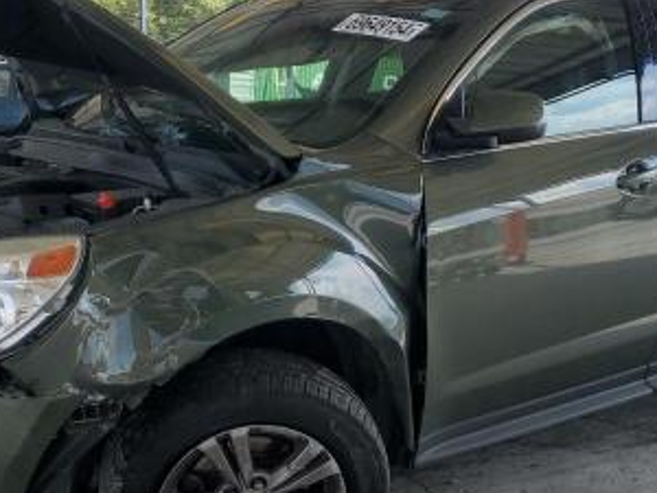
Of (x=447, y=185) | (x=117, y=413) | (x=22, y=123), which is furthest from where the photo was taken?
(x=22, y=123)

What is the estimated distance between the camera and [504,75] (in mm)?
3158

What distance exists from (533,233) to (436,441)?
0.65m

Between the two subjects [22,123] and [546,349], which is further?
[22,123]

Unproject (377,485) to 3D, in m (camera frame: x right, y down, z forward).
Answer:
(0.13, 0.63, 2.82)

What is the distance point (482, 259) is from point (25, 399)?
130 cm

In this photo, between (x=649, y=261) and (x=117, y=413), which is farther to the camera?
(x=649, y=261)

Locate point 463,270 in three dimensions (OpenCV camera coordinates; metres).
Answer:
(0.37, 0.07, 2.91)

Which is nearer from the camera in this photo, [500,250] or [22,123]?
[500,250]

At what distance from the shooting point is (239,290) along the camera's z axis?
2.53m

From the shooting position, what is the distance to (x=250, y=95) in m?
3.35

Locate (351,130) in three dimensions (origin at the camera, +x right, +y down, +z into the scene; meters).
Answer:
(0.06, -0.32, 2.96)

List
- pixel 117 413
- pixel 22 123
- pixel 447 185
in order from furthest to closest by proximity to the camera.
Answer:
1. pixel 22 123
2. pixel 447 185
3. pixel 117 413

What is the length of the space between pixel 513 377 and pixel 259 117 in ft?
3.50

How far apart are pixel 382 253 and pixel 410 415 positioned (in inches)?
18.5

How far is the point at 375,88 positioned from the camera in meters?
3.12

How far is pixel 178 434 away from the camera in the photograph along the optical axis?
2.53 m

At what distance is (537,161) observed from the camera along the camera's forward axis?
3.11 metres

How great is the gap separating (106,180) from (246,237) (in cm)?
53

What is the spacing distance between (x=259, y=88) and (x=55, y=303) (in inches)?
50.2

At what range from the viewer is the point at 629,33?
3.50m

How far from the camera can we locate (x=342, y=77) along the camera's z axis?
3.25m

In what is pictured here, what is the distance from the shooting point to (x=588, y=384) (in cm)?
341
